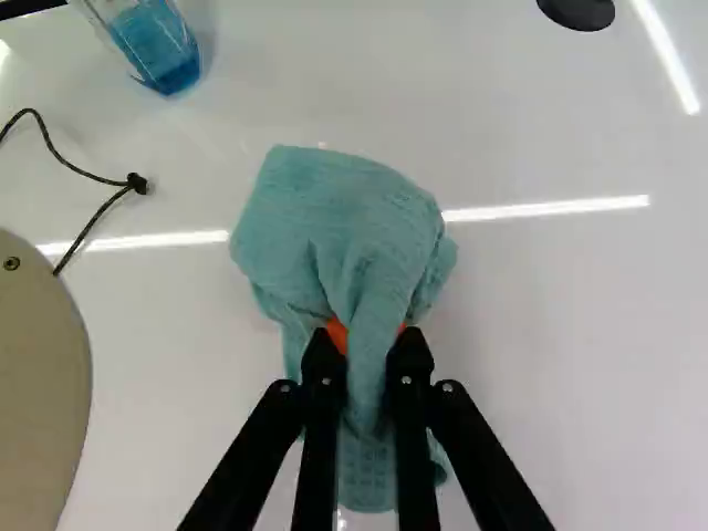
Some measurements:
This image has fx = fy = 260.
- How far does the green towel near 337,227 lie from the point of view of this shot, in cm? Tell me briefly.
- The distance between the lens and the green towel near 337,227 is 15.4 centimeters.
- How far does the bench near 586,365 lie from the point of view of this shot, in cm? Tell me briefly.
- The distance between the lens and the bench near 586,365 is 19.6 centimeters.
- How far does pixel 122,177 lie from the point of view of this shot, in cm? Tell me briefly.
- The distance between the lens and pixel 122,177 is 23.6 centimeters.
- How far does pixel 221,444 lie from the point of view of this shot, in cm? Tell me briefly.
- The distance between the lens and pixel 221,444 is 18.3 centimeters.
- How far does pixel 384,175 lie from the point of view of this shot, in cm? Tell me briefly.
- The distance between the lens and pixel 384,175 is 16.6 centimeters.
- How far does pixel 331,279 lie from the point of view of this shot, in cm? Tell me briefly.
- The distance between the lens and pixel 331,279 is 14.4 centimeters.
